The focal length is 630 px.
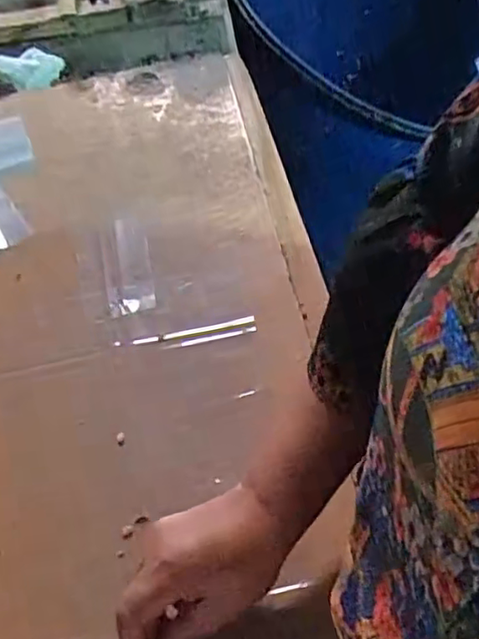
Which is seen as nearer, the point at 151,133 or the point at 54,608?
the point at 54,608

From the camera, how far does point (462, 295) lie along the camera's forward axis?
0.702 feet

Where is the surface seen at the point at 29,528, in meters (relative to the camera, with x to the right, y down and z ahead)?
(-0.154, 0.155, 0.444)

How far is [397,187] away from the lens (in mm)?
345

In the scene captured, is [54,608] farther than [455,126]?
Yes

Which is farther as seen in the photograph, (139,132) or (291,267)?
(139,132)

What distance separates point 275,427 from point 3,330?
0.830 ft

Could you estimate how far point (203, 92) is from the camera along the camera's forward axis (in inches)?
28.11

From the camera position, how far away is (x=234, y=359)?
0.515 metres

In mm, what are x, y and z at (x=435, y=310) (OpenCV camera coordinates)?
(69, -1, 225)

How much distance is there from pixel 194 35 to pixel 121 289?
38.6cm

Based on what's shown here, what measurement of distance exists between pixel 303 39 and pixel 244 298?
3.062 feet

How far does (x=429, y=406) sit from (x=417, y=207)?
15.3 centimetres

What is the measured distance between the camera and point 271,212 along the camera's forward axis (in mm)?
614

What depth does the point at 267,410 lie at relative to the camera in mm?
484

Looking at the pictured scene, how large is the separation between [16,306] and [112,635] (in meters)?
0.303

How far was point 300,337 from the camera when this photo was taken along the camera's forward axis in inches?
20.76

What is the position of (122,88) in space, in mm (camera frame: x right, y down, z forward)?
(-124, -236, 724)

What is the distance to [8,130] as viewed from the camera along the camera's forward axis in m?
0.688

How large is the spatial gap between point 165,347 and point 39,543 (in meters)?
0.182

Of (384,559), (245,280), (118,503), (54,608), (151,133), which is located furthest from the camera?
(151,133)

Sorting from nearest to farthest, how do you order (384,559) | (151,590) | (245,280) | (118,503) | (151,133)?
(384,559)
(151,590)
(118,503)
(245,280)
(151,133)

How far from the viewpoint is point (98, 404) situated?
496 millimetres
